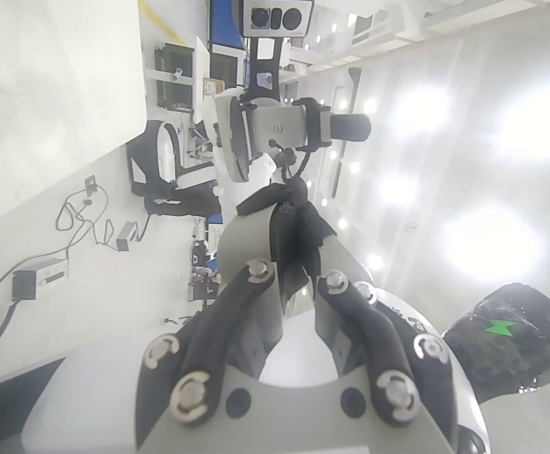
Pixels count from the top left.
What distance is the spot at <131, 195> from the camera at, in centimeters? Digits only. 254.5
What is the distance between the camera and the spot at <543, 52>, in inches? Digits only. 120.3
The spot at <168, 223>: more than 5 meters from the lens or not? no
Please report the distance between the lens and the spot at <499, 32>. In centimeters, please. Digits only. 351.1
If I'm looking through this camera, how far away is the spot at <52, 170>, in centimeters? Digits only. 39.9
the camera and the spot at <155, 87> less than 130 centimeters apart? no
